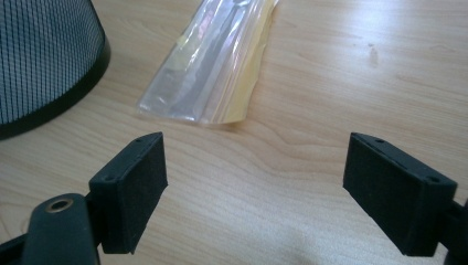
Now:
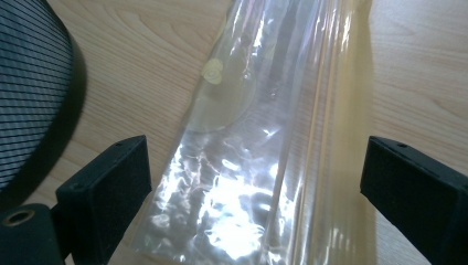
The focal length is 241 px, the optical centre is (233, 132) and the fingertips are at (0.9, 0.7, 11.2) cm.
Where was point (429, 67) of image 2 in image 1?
[300, 40]
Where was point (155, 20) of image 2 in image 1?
[151, 24]
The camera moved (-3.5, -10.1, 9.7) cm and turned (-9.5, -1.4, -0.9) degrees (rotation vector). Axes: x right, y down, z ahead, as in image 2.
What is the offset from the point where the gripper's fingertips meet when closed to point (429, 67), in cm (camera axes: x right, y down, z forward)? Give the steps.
In image 1: (300, 40)
Lens distortion: small
With the camera's turn undone = (300, 40) rotated by (9.5, 1.4, 0.9) degrees = (314, -9)
Shift in x = 314 - 429 = -115 px
Pixels from centre = 314 - 233 = 81 px
Depth = (focal length * move right - pixels from centre * move ahead) / shift = (241 * (-3.5) - 81 * 9.7) / (-115) = (-843.5 - 785.7) / (-115) = -1629.2 / (-115) = 14.2 cm
Right of the camera ~ 11.7 cm
Down from the camera ~ -3.8 cm
Offset = (right, down, depth) - fingertips = (11.7, -3.8, 14.2) - (0.9, 0.7, 11.2) = (10.8, -4.5, 3.0) cm
Between the fingers? no
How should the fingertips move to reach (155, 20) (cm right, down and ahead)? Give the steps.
In image 1: (151, 24)
Lens distortion: small
With the camera's turn undone = (151, 24) rotated by (9.5, 1.4, 0.9) degrees = (152, -29)
Shift in y = -29 - 20 = -49 px
Pixels from centre = -29 - 132 = -161 px
Depth = (focal length * move down - pixels from centre * move ahead) / shift = (241 * (-10.1) - (-161) * 9.7) / (-49) = (-2434.1 - (-1561.7)) / (-49) = -872.4 / (-49) = 17.8 cm
Right of the camera = (x - centre x) * depth / focal length = (155 - 233) * 17.8 / 241 = -5.8 cm
Down from the camera = (y - centre y) * depth / focal length = (20 - 132) * 17.8 / 241 = -8.3 cm
Offset = (right, down, depth) - fingertips = (-5.8, -8.3, 17.8) - (0.9, 0.7, 11.2) = (-6.7, -9.0, 6.6) cm
Between the fingers? no
